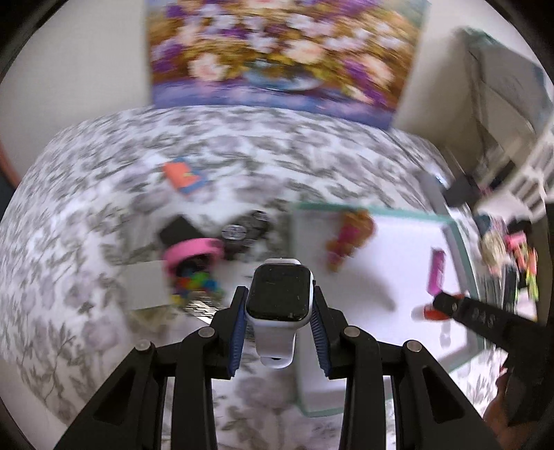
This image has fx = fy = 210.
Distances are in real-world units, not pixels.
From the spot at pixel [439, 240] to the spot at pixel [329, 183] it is 21.4cm.
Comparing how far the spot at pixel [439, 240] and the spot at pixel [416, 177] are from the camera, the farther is the spot at pixel [416, 177].
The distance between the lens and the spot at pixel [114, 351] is 16.5cm.
